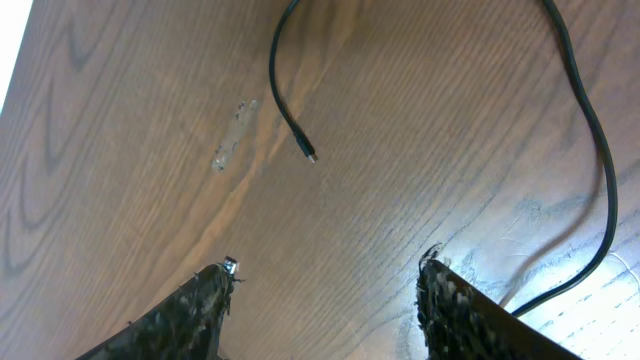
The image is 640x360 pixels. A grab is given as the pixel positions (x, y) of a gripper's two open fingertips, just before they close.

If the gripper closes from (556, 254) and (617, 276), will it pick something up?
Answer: Yes

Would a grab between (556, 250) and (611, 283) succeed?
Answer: Yes

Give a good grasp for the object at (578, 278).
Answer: [[558, 256], [614, 274]]

